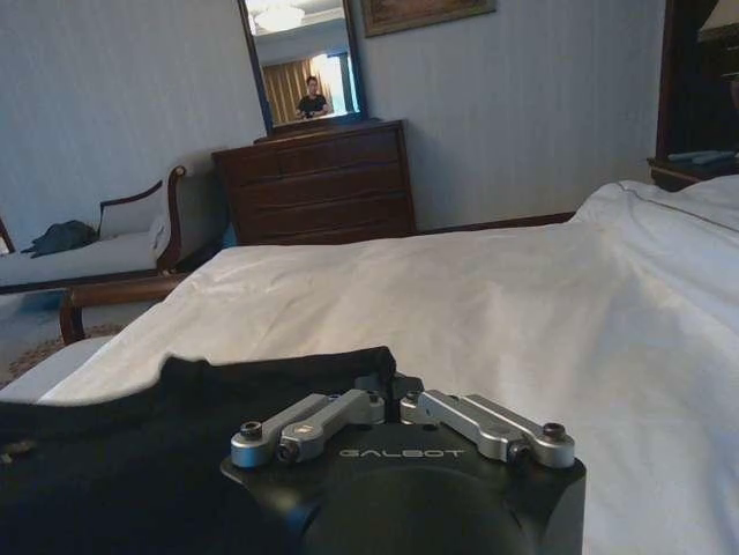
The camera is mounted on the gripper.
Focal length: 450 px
<question>What's the z-distance of the point at (507, 105) from the camera?</question>
<answer>Roughly 2.87m.</answer>
<question>Give the 3D distance separating the point at (718, 328) and the point at (704, 49).</question>
<answer>Roughly 2.69m.</answer>
<question>I'd like to know which is nearer the camera: the point at (610, 162) or the point at (704, 49).</question>
<answer>The point at (704, 49).</answer>
<question>What depth would a depth sensor at the camera report for the point at (553, 168)?</question>
<answer>Roughly 2.97m.</answer>
<question>Depth to the point at (718, 328), please.</question>
<answer>Roughly 0.62m.</answer>
<question>Camera distance of the point at (304, 191)?</question>
<answer>Roughly 2.73m.</answer>
<question>How far would I have to move to get from the point at (553, 168) to the point at (610, 162) in a straight line?</question>
<answer>Roughly 0.35m.</answer>
<question>Tell me the distance between the camera and the point at (403, 163).</question>
<answer>Roughly 2.60m.</answer>
